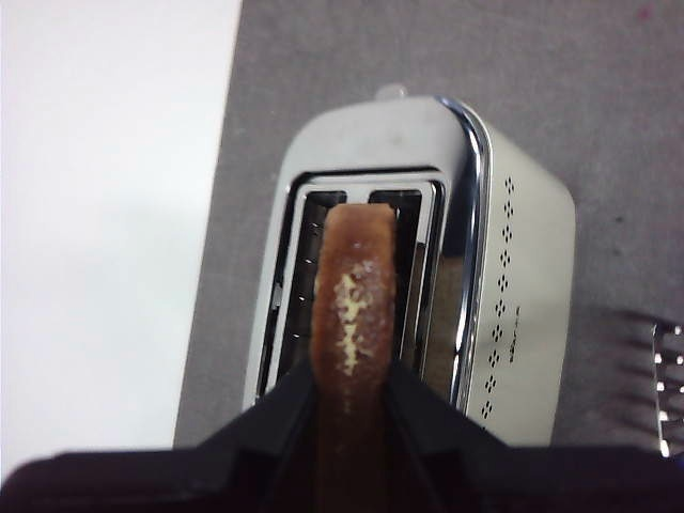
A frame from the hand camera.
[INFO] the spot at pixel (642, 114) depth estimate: 36 centimeters
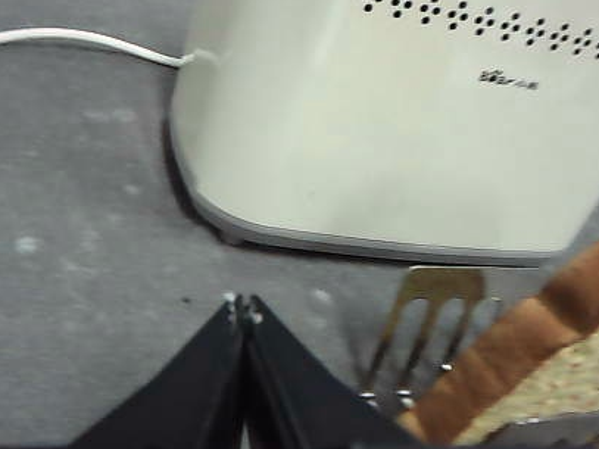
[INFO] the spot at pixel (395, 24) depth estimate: 28 centimeters
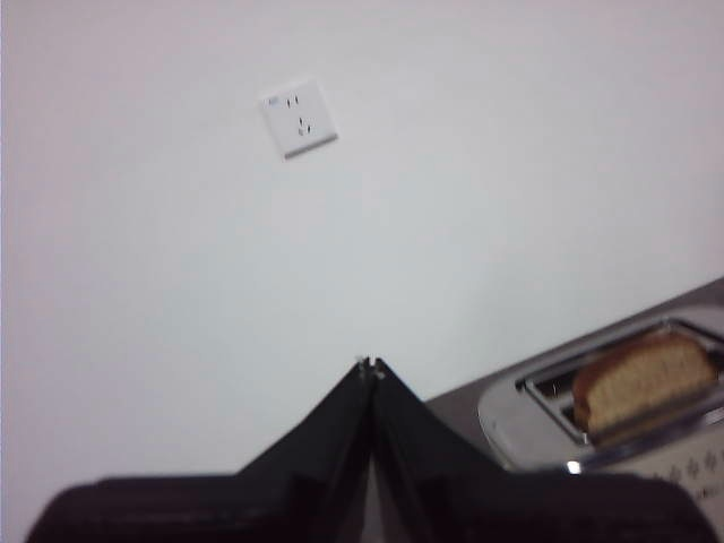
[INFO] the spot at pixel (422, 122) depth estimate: 78 centimeters
